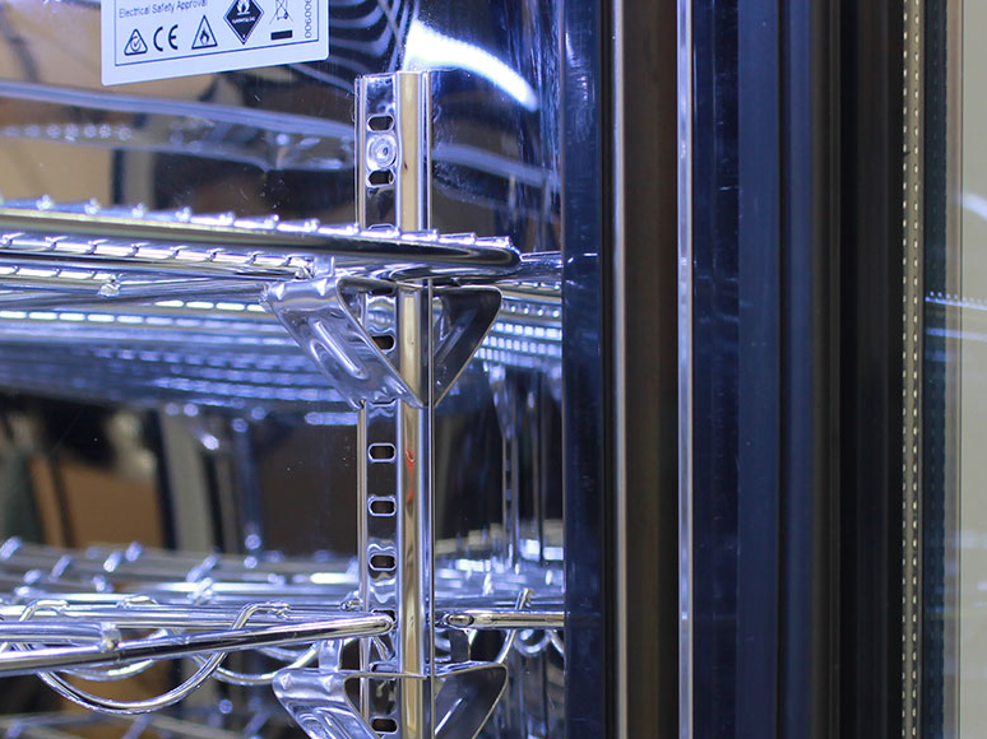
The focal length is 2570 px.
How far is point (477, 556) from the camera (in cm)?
75.7
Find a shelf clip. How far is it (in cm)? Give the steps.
Position in the image: (367, 344)
Opposite edges: (276, 316), (480, 344)
Size in the image = sqrt((480 - 276)**2 + (344 - 316)**2) = 206 px
True size ~ 5.3 cm
Depth = focal length * true size / size in the image = 2570 * 5.3 / 206 = 66.1 cm
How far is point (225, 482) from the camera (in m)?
0.846
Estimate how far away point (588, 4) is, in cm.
58.9
